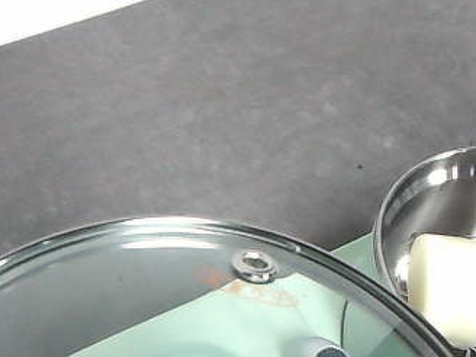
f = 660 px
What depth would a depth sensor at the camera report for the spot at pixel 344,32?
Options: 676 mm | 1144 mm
676 mm
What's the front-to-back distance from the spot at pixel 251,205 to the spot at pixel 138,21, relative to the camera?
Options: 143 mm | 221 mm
143 mm
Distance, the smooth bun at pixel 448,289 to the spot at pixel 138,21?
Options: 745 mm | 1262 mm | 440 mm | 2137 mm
440 mm
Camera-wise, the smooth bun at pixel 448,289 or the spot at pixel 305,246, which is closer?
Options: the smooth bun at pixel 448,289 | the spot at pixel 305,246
the spot at pixel 305,246
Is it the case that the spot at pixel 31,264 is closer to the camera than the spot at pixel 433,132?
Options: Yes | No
Yes
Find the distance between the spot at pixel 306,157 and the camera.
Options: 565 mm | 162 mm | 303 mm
565 mm
